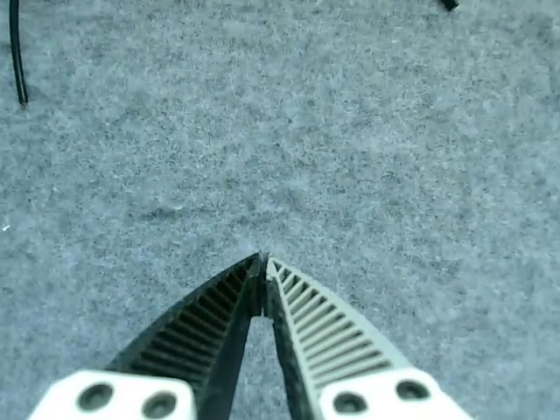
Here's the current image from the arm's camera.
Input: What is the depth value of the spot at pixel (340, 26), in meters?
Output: About 0.174 meters
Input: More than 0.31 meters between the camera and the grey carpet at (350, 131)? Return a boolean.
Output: False
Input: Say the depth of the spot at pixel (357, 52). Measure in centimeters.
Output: About 17.2 centimeters
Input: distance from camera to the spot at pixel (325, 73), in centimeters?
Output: About 17.1 centimeters
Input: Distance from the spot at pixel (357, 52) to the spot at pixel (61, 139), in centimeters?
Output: About 13.1 centimeters
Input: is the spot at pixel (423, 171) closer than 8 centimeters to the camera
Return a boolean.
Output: False
